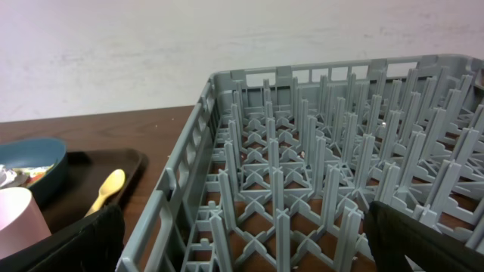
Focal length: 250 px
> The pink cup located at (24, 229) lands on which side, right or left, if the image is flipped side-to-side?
Right.
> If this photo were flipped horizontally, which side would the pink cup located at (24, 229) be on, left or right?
Right.
